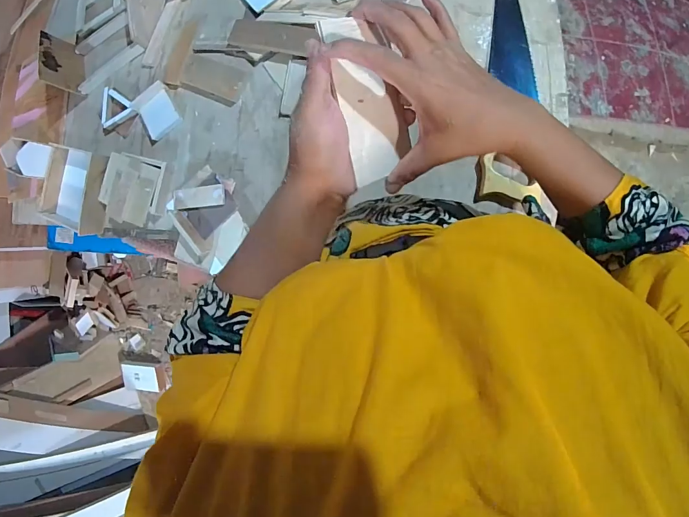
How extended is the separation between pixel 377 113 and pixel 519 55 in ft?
1.28

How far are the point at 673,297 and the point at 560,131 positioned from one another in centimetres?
15.7

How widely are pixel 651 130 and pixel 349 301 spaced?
1.43 meters

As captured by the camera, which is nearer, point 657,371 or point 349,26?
point 657,371

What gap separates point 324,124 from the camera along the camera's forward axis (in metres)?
0.27

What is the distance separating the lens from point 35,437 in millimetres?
965

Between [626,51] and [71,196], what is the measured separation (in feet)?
5.57

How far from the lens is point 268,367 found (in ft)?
0.78

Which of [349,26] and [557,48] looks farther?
[557,48]

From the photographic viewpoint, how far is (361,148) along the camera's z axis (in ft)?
0.99

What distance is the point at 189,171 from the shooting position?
61.2cm

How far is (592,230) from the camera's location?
293 mm

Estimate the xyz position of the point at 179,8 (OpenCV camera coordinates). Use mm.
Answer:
(-323, -473, 602)

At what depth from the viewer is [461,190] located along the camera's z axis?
558 millimetres

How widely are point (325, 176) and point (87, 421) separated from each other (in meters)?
1.41

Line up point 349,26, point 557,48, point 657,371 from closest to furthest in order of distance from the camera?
point 657,371 → point 349,26 → point 557,48

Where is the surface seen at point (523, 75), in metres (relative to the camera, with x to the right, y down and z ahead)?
(0.276, -0.284, 0.523)

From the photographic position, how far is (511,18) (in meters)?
0.52

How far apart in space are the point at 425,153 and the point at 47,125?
2.684 ft

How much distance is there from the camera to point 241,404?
0.23 metres

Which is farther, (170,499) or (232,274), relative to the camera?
(232,274)

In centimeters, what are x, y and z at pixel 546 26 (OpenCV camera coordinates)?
(33.3, -38.7, 51.6)

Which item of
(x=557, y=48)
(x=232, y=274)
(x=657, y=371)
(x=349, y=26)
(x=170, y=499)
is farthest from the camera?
(x=557, y=48)
